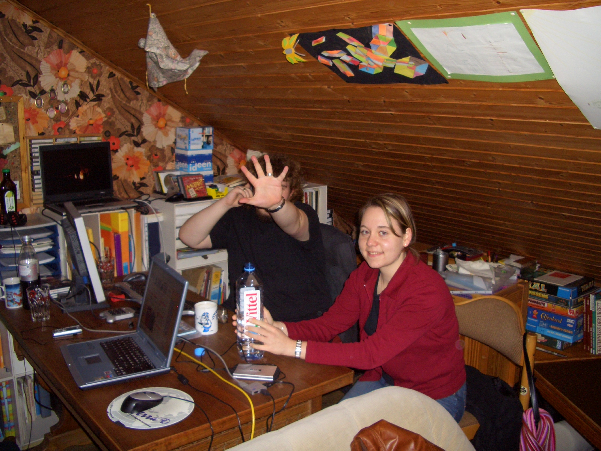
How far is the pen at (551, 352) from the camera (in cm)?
274.9
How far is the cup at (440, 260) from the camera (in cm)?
299.7
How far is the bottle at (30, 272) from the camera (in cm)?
248.0
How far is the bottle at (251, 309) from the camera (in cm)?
202.8
